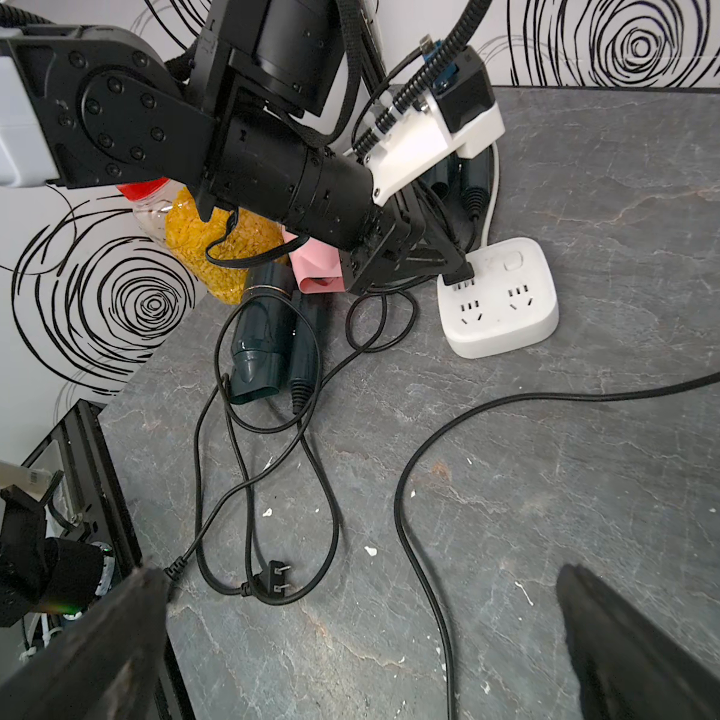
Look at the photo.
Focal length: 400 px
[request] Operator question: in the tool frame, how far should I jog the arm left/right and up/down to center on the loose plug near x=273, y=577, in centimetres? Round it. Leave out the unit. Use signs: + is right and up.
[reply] [-8, -22]
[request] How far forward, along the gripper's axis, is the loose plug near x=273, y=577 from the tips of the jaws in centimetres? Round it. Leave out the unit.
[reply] 17
